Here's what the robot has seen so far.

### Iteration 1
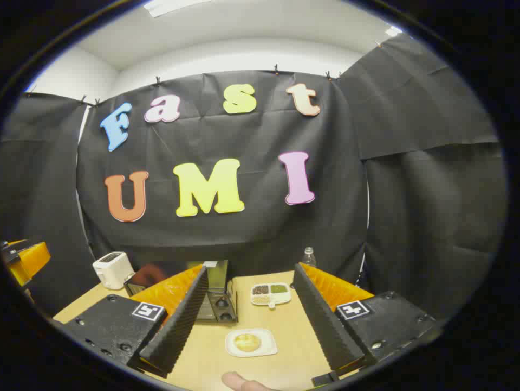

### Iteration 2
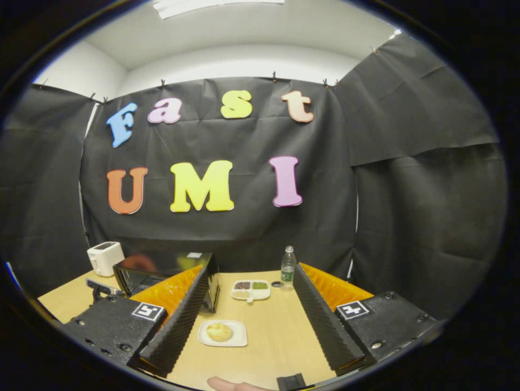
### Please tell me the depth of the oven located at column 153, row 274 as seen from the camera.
Roughly 422 mm.

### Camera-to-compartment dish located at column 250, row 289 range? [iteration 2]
Roughly 636 mm.

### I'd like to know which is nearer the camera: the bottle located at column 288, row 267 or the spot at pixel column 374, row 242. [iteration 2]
The bottle located at column 288, row 267.

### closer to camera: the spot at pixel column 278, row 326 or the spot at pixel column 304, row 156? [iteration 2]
The spot at pixel column 278, row 326.

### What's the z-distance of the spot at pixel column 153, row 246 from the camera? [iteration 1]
Roughly 824 mm.

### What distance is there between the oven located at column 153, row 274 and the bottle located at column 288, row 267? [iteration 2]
Roughly 493 mm.

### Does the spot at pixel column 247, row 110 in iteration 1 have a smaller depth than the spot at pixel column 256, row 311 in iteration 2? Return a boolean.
False

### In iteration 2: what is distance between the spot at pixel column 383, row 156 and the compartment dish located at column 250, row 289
Roughly 942 mm.

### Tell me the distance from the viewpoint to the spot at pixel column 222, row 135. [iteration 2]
Roughly 971 mm.

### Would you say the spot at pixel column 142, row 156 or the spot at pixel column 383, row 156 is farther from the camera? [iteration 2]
The spot at pixel column 142, row 156.

